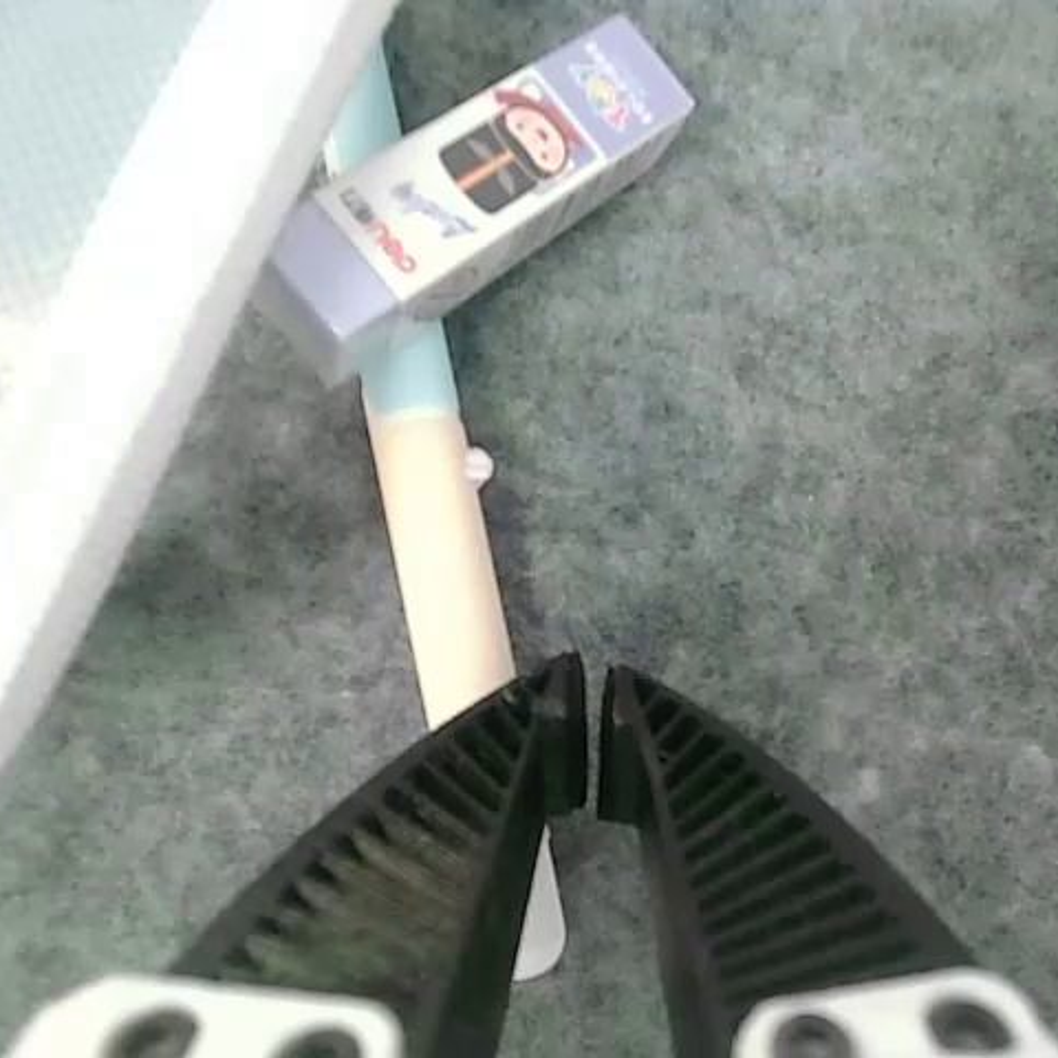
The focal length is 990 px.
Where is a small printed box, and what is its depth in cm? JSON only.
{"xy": [426, 221], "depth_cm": 11.9}
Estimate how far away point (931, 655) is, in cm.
14.4
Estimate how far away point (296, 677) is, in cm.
13.8
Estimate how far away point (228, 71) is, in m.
0.092
